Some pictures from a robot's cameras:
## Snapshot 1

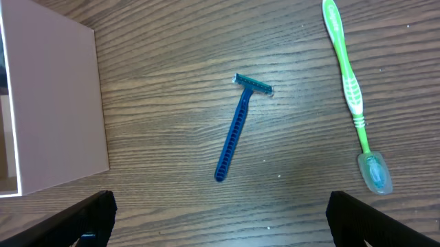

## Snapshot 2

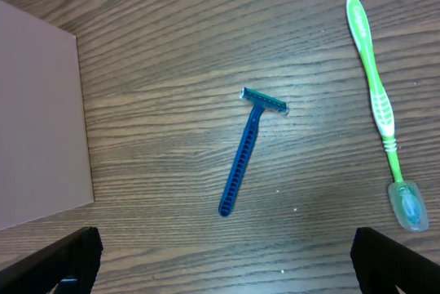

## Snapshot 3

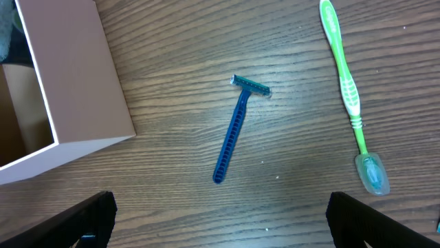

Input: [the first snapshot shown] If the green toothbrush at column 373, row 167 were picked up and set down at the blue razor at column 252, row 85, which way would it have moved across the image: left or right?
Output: left
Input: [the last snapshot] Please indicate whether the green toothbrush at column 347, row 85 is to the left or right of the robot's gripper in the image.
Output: right
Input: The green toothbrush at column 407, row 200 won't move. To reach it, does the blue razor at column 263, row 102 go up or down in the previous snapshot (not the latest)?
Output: down
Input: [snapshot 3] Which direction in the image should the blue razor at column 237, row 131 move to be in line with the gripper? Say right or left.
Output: left
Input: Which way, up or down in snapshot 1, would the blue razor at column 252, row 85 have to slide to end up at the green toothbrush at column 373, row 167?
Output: down
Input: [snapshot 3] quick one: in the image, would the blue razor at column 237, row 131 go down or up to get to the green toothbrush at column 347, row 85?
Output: up
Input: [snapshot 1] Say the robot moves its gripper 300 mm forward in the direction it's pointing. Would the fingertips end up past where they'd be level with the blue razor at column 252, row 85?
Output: yes
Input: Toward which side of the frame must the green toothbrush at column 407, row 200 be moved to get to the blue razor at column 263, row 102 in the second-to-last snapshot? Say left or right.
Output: left
